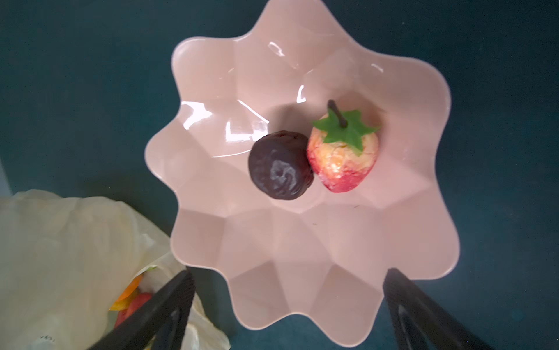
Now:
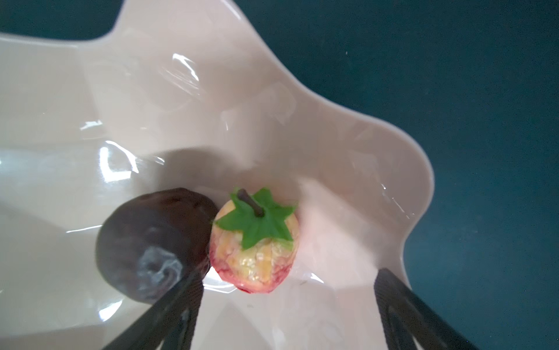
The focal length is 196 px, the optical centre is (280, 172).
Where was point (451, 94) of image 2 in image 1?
[512, 44]
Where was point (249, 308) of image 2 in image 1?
[314, 225]
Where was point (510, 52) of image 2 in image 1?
out of view
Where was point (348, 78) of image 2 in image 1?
[404, 43]
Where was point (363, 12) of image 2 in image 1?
out of view
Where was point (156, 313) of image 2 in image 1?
on the gripper
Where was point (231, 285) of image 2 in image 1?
[302, 208]
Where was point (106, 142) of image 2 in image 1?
[234, 101]
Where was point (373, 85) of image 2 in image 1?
[428, 46]
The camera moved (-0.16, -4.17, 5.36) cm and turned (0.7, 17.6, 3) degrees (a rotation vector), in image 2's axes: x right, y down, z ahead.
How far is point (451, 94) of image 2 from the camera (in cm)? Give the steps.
Match in image 1: (512, 44)
Lens distortion: small, but non-square pixels can throw off triangulation
Estimated depth ≈ 12.7 cm
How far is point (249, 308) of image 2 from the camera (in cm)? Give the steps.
Match in image 1: (314, 225)
Lens distortion: small, but non-square pixels can throw off triangulation
Estimated depth ≈ 14.5 cm
